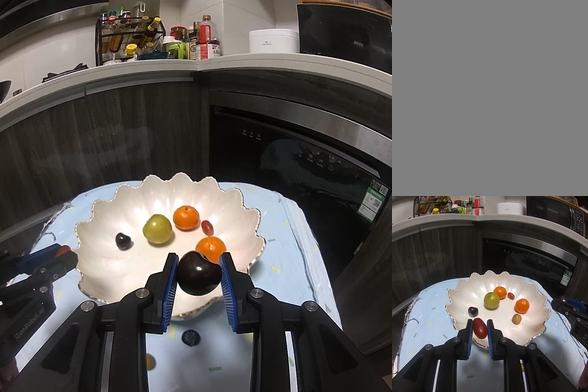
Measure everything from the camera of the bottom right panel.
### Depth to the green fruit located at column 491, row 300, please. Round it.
around 0.26 m

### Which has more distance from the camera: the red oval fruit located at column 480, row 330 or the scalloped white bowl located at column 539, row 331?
the scalloped white bowl

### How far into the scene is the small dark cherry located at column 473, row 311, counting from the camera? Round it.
around 0.25 m

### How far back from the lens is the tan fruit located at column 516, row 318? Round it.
around 0.24 m

